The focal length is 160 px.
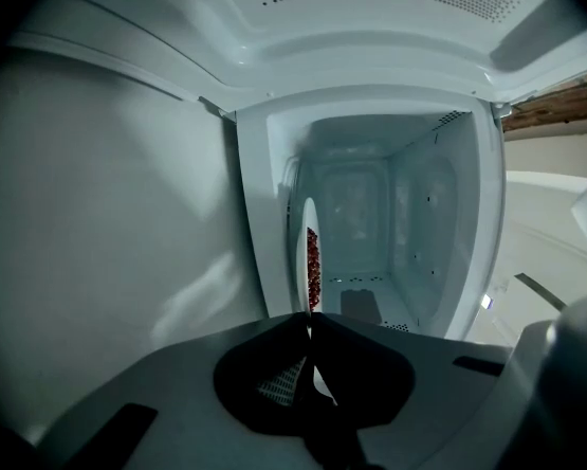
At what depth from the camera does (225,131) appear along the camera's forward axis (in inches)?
4.82

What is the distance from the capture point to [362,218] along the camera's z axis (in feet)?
1.152

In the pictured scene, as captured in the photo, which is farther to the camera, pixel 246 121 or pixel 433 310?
pixel 433 310

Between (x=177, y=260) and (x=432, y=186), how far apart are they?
284mm

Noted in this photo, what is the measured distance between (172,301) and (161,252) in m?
0.026

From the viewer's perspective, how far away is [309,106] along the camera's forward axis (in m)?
0.109

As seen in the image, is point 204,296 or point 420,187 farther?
point 420,187

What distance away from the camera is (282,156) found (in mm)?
146

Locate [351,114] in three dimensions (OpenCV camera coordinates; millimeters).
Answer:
(51, -109, 118)

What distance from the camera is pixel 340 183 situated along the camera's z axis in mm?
348

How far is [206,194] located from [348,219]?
31.8cm

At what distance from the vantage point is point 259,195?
13.5 centimetres

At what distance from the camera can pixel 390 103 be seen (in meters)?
0.095

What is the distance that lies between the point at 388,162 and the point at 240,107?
0.314 meters

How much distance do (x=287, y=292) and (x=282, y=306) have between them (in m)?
0.019

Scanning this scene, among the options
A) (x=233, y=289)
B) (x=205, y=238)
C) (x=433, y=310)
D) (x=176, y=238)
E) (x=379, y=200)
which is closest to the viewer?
(x=176, y=238)

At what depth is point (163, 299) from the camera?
0.067 metres

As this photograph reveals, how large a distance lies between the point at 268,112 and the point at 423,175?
8.94 inches

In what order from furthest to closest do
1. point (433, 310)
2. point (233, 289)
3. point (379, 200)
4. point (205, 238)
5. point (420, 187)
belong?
point (379, 200) → point (420, 187) → point (433, 310) → point (233, 289) → point (205, 238)

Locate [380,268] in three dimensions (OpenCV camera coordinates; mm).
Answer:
(212, 83, 355)

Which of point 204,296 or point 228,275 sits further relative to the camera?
point 228,275

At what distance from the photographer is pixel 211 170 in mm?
109

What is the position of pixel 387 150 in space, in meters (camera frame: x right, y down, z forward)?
(0.171, -0.157, 0.245)
